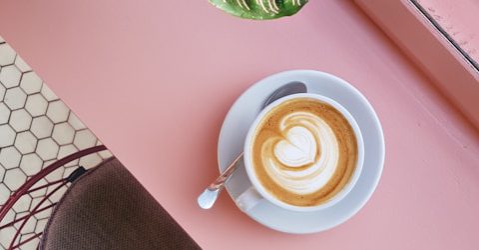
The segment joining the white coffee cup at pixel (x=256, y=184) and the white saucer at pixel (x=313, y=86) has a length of 109mm.
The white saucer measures 144mm across.
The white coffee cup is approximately 99mm in width.
